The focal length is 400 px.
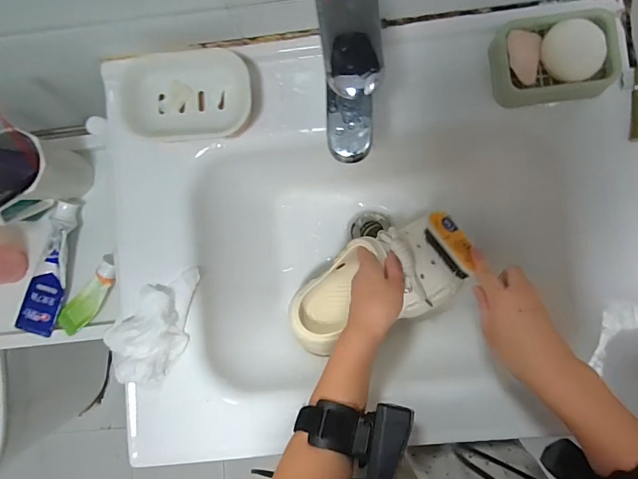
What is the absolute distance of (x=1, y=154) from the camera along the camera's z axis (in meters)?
0.529

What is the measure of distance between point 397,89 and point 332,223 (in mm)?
205

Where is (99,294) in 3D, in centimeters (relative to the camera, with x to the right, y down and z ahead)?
(-31.2, 7.9, 59.1)

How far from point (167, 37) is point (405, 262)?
443 millimetres

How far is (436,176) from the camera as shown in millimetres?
540

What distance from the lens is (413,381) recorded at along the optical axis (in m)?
0.496

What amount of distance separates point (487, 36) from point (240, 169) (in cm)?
33.3

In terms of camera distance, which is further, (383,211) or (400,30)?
(383,211)

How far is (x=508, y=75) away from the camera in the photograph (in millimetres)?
415

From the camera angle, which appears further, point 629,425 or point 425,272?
point 425,272

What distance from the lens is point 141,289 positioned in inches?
19.12

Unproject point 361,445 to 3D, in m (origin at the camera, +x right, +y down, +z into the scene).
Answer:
(0.036, 0.175, 0.340)

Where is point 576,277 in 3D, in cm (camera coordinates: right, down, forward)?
(29.2, 4.3, 43.4)

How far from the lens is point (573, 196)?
42.5 centimetres

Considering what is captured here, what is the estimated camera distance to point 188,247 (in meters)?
0.495

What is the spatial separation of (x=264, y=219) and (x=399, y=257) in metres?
0.200

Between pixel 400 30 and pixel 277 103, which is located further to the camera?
pixel 277 103

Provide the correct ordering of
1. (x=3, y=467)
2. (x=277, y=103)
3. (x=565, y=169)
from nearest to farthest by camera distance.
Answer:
(x=565, y=169)
(x=277, y=103)
(x=3, y=467)

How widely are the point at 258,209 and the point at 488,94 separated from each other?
12.74 inches

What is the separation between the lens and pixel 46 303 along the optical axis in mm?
601

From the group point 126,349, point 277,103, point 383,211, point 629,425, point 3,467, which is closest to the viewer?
point 629,425

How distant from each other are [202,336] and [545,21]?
1.717 ft

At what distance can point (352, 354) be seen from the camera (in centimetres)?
36.2
